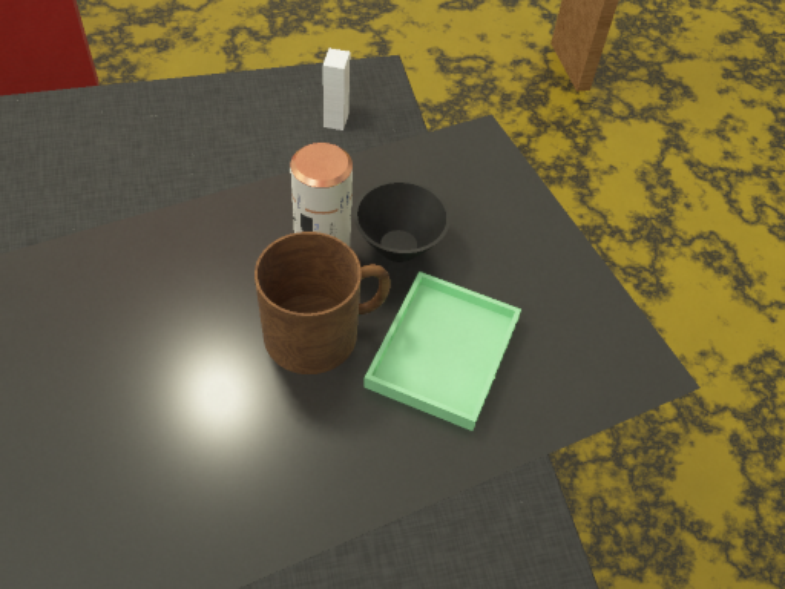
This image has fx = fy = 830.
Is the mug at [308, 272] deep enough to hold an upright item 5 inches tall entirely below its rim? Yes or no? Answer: no
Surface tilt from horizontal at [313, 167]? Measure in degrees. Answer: 0
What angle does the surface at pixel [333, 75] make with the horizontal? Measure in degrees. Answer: 89
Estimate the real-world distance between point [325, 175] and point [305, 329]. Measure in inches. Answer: 5
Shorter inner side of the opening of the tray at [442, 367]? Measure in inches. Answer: 4
